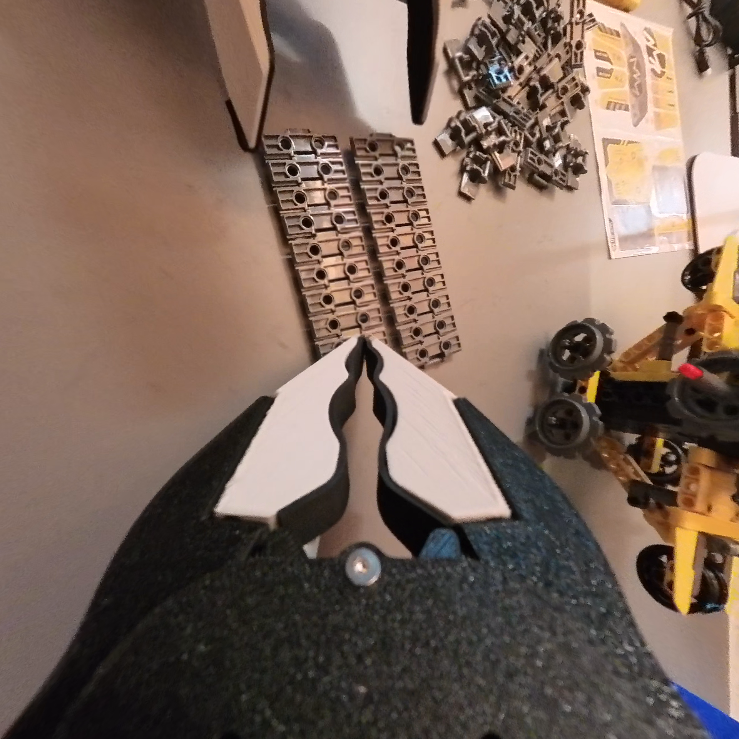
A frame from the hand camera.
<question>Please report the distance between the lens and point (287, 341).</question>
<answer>Approx. 15 centimeters</answer>
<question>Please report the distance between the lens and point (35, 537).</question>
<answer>Approx. 11 centimeters</answer>
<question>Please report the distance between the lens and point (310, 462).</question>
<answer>Approx. 8 centimeters</answer>
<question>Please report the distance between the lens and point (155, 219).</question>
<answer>Approx. 13 centimeters</answer>
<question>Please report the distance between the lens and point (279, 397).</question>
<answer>Approx. 10 centimeters</answer>
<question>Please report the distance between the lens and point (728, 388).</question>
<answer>Approx. 13 centimeters</answer>
